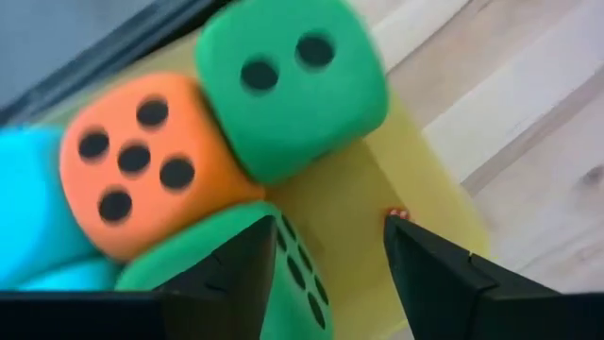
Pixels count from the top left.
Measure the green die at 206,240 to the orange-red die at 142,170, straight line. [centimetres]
The 3D distance between the green die at 206,240 and the orange-red die at 142,170 comes to 4.5 cm.

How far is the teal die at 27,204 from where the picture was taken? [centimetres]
In camera coordinates, the teal die at 27,204 has a depth of 14.0 cm.

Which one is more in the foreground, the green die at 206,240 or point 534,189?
Looking at the green die at 206,240 and point 534,189, what sits nearer the lens is the green die at 206,240.

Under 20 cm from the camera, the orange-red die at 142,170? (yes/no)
Yes

